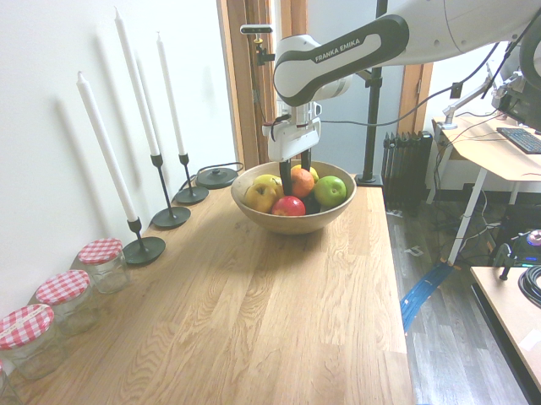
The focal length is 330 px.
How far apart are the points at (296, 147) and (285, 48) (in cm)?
21.1
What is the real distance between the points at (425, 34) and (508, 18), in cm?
9.8
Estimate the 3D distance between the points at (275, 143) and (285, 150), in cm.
3.0
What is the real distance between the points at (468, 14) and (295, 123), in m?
0.38
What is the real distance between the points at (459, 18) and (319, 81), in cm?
21.4
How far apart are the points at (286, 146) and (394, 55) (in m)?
0.30
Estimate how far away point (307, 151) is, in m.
0.84
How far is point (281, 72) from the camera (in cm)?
60.5
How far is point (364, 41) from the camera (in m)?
0.51
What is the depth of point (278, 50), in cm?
70.3
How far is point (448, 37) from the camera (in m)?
0.48
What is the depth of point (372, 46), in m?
0.51
